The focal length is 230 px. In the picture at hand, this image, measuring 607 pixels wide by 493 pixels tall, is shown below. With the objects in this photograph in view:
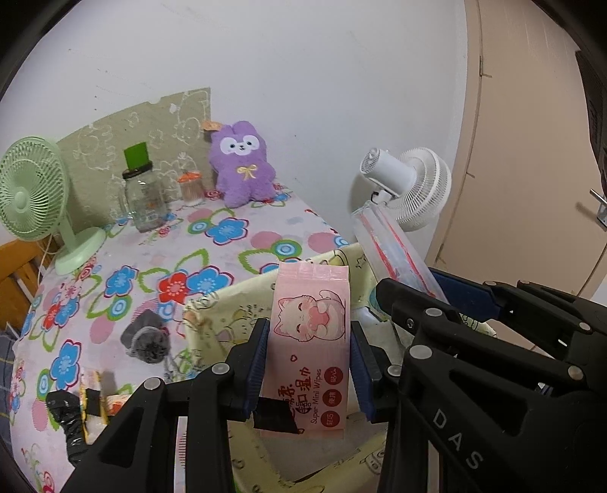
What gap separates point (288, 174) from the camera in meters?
0.653

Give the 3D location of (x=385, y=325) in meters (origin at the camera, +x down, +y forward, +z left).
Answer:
(0.067, 0.242, -0.087)

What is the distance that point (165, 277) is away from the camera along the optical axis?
314mm

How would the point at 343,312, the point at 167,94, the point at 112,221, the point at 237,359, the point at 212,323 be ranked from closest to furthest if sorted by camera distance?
the point at 237,359 < the point at 343,312 < the point at 212,323 < the point at 167,94 < the point at 112,221

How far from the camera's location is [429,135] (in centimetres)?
77.5

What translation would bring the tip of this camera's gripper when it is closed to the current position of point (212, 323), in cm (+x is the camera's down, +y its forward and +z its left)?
(1.0, 3.6, 7.2)

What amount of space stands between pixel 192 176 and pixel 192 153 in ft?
0.364

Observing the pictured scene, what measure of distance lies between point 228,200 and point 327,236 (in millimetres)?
235

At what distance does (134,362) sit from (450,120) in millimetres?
1294

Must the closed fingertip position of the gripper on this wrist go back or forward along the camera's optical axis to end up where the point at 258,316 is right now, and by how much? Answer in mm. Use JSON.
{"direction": "forward", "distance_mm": 58}

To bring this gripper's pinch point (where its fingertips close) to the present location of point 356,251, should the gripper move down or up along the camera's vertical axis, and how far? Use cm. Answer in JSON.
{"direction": "up", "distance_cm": 4.7}

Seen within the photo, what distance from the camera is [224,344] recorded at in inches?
7.38

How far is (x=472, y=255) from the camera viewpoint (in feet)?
3.129

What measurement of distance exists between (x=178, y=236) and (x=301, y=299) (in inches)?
15.02

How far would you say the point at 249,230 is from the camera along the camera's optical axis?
1.348 feet

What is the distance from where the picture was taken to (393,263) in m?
0.138

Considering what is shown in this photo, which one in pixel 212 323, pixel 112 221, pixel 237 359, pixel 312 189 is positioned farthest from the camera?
pixel 312 189

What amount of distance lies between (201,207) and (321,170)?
1.282ft

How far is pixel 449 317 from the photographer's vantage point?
0.079 meters

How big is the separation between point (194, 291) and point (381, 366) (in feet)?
0.929

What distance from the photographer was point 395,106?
0.641 metres

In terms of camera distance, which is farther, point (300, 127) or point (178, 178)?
point (300, 127)

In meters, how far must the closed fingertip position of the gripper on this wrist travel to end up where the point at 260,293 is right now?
0.060

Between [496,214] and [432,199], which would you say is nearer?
[432,199]

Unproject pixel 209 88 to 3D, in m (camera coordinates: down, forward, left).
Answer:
(-0.427, 0.407, 0.233)

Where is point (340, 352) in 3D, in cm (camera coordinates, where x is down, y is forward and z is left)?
(4.1, 10.3, -1.6)
